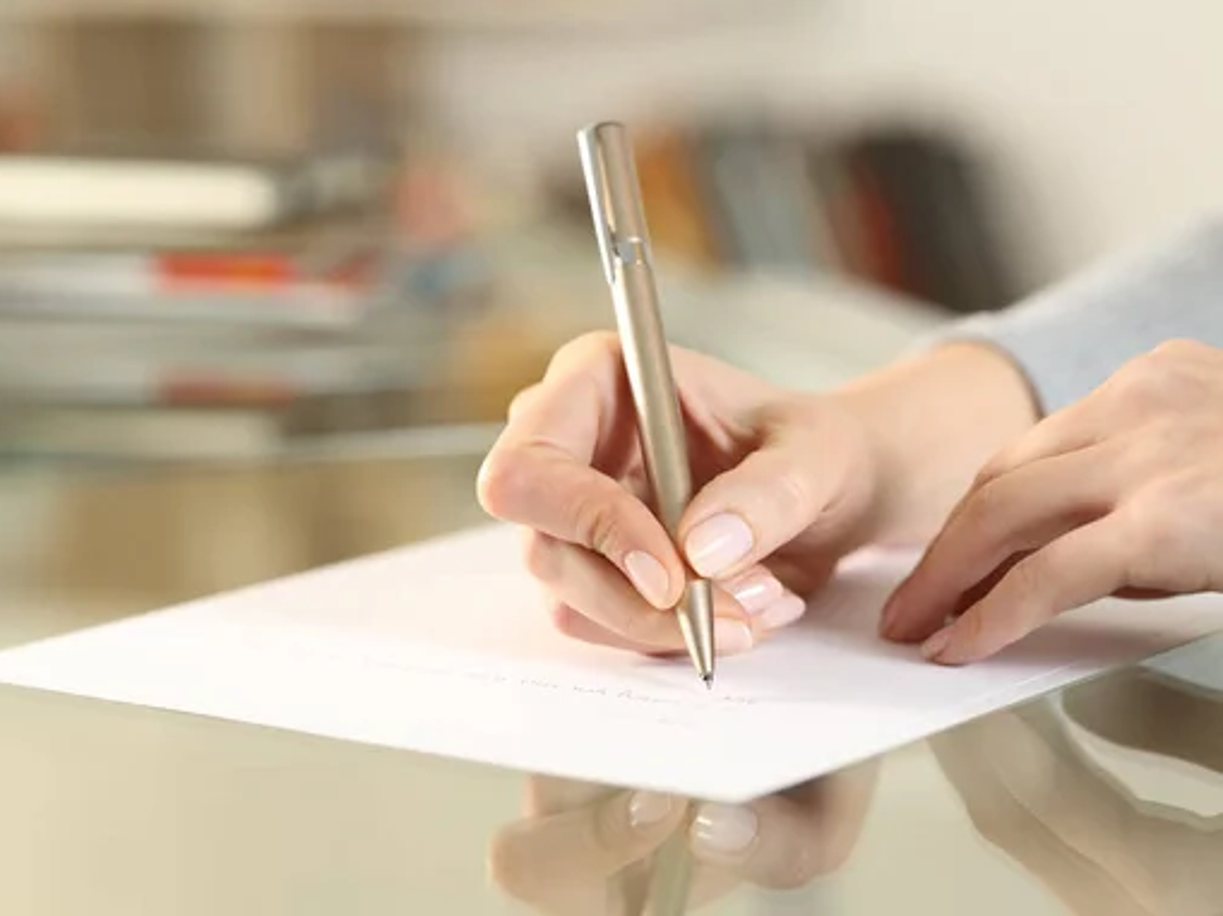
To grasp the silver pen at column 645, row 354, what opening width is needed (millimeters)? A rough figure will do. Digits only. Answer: 9
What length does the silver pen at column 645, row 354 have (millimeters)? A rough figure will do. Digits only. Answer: 135
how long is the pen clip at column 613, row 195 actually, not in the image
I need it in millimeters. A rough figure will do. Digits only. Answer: 34
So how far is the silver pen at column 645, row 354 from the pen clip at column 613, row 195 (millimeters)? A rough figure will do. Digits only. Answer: 40
